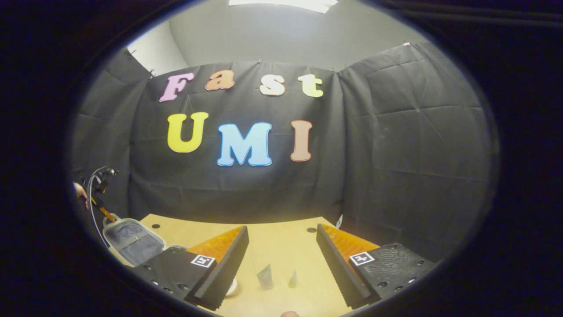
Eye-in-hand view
In this photo, of the spot at pixel (x=303, y=164) and the spot at pixel (x=392, y=127), the more distant one is the spot at pixel (x=303, y=164).
The camera sees the spot at pixel (x=350, y=74) at a depth of 0.79 m.
For the spot at pixel (x=391, y=196) versus the spot at pixel (x=187, y=114), closer to the camera is the spot at pixel (x=391, y=196).
